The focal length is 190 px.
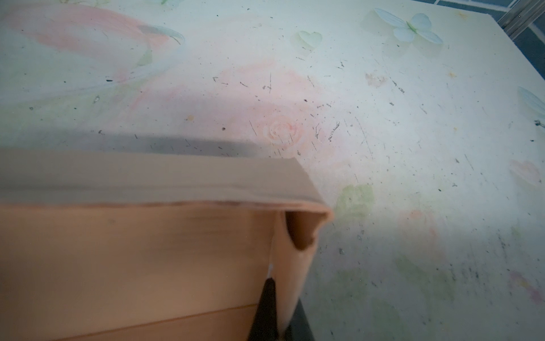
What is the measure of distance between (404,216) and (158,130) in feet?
0.766

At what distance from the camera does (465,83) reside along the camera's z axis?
0.903ft

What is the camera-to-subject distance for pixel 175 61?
0.693ft

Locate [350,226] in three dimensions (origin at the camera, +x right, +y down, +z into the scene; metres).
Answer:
(0.062, 0.038, 0.163)

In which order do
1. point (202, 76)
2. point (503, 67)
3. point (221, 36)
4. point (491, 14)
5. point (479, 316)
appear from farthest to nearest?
point (491, 14)
point (503, 67)
point (221, 36)
point (202, 76)
point (479, 316)

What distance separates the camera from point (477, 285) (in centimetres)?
15.8

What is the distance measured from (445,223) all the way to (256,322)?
19.7 cm

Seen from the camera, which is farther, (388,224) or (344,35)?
(344,35)

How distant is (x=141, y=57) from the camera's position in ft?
0.676

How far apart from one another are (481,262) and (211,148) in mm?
254

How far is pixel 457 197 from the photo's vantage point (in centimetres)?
19.1

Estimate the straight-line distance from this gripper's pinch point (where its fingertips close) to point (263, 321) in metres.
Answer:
0.027

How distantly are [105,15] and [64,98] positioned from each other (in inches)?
4.79

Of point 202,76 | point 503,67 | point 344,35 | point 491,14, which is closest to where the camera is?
point 202,76

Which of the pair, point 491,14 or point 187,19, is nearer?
point 187,19

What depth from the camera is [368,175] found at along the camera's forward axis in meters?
0.186

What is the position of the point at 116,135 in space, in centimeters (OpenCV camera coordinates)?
(-13.9, -3.5, 16.6)

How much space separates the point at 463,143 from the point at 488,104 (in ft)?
0.329

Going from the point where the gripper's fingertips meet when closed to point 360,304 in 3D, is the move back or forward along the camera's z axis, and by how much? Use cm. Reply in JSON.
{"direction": "forward", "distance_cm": 4.5}

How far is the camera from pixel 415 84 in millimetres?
257

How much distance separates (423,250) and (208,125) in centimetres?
21.7

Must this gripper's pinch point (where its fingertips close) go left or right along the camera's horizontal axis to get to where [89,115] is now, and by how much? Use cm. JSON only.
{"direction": "left", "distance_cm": 16.5}

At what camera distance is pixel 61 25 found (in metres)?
0.208

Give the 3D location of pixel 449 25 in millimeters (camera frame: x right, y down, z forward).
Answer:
(304, -255, 340)

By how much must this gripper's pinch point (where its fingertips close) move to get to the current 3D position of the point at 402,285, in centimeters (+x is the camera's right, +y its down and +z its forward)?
(9.8, 2.7, 5.5)

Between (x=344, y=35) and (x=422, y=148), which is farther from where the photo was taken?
(x=344, y=35)

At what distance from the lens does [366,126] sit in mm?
212
